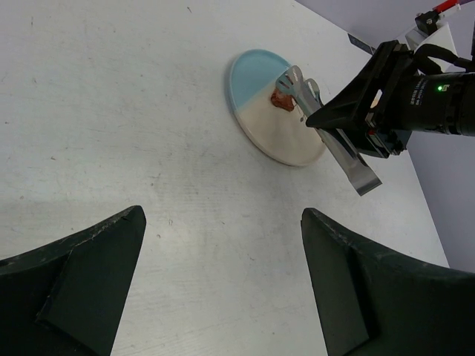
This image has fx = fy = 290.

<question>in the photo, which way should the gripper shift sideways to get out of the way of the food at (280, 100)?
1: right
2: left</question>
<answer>2</answer>
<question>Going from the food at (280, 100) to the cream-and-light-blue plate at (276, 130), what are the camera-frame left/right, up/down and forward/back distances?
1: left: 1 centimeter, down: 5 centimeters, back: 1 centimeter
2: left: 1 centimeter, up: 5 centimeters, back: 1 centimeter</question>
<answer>1</answer>
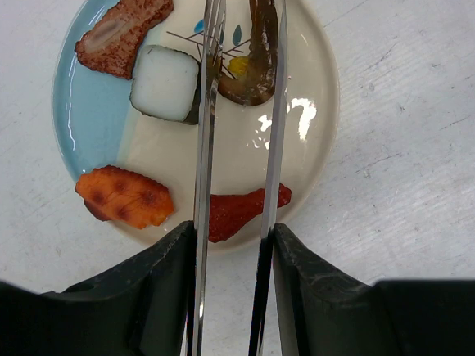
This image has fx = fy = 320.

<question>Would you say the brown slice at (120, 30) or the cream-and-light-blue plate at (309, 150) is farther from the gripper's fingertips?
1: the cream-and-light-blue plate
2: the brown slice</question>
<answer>2</answer>
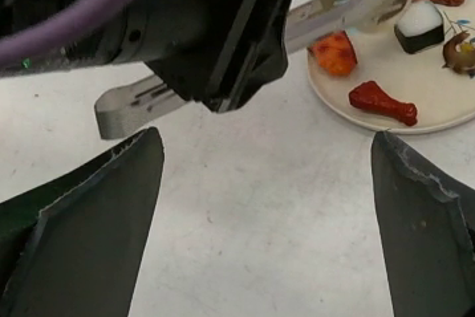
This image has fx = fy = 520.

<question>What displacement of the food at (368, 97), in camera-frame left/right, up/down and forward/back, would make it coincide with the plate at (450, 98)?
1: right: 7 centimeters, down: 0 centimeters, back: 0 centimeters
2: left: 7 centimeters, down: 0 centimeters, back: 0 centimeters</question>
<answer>1</answer>
